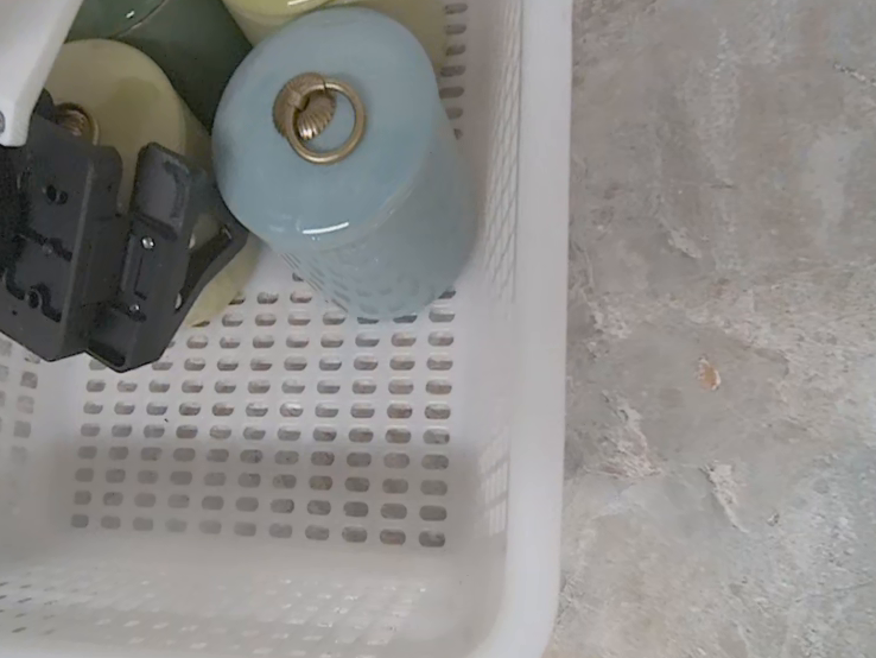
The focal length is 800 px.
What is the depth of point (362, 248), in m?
0.263
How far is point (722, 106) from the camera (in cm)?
32.9
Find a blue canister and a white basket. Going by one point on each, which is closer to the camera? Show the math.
Blue canister: pixel (335, 147), depth ≈ 25.3 cm
White basket: pixel (248, 533), depth ≈ 33.9 cm
Comparison: 25.3 < 33.9
Closer to the camera: blue canister
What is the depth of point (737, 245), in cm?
31.6
